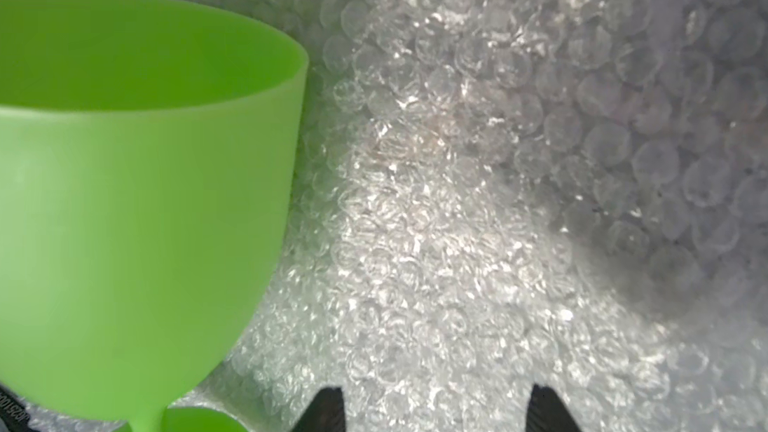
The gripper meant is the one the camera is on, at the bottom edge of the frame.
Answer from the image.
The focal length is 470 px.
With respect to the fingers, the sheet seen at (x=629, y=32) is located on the right.
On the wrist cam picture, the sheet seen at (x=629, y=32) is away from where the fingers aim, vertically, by 63mm up.
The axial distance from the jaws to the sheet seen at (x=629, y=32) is 41mm.
